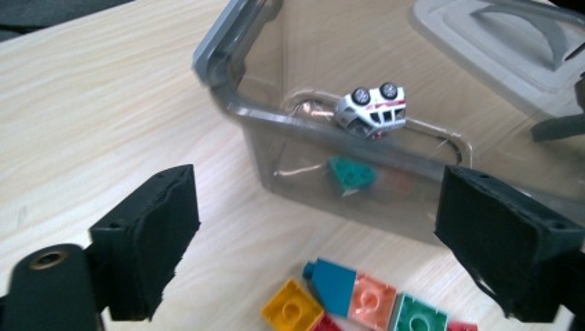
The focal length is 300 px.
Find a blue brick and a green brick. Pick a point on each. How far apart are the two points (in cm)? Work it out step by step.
Blue brick: pixel (334, 282), depth ≈ 20.3 cm
Green brick: pixel (417, 317), depth ≈ 19.6 cm
Difference in the image plane ≈ 5.8 cm
Depth difference = 20.3 − 19.6 = 0.7 cm
Distance = √(difference in the image plane² + depth difference²) = √(5.8² + 0.7²) = 5.8 cm
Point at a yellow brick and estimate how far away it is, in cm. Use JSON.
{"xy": [293, 313], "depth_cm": 20.3}
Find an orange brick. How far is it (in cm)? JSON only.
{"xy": [373, 304], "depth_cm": 20.9}
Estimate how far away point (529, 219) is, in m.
0.065
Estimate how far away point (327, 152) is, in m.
0.142
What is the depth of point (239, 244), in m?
0.241
